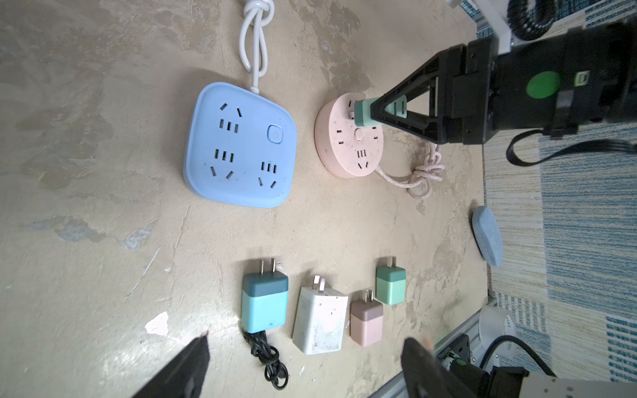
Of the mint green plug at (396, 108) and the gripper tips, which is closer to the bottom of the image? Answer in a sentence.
The gripper tips are nearer the bottom of the image than the mint green plug at (396, 108).
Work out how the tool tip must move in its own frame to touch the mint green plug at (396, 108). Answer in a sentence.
Move the gripper 9.2 cm to the right, 5.8 cm up and 17.8 cm forward.
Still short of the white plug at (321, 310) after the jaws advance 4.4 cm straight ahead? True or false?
true
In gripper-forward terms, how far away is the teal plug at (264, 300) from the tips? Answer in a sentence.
The along-axis distance from the fingertips to the teal plug at (264, 300) works out to 8.5 cm.
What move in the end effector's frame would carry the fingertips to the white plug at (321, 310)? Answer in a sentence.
Go 1.6 cm to the right, 12.9 cm down and 10.1 cm forward.
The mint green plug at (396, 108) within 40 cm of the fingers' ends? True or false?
true
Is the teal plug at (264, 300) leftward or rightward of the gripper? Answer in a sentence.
Relative to my fingers, the teal plug at (264, 300) is on my left.
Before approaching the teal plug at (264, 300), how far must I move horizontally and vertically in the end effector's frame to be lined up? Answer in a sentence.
The gripper should go 4.2 cm to the left and 9.4 cm down.
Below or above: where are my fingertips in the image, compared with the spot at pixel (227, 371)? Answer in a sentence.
In the image, the fingertips are above the spot at pixel (227, 371).
